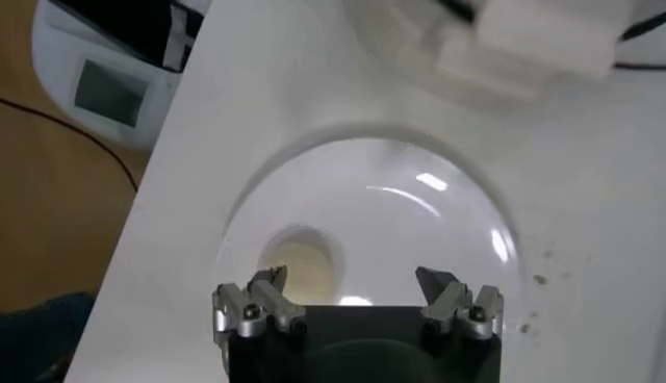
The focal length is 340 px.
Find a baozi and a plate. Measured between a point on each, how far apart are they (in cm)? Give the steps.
Baozi: at (299, 267), depth ≈ 35.8 cm
Plate: at (417, 209), depth ≈ 36.9 cm
Offset in the image plane ≈ 14.1 cm
Depth offset = 36.9 - 35.8 = 1.1 cm
Straight-line distance = √(offset in the image plane² + depth offset²) = √(14.1² + 1.1²) = 14.1 cm
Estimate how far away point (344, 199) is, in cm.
36.3
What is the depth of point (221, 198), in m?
0.36
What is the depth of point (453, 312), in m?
0.15
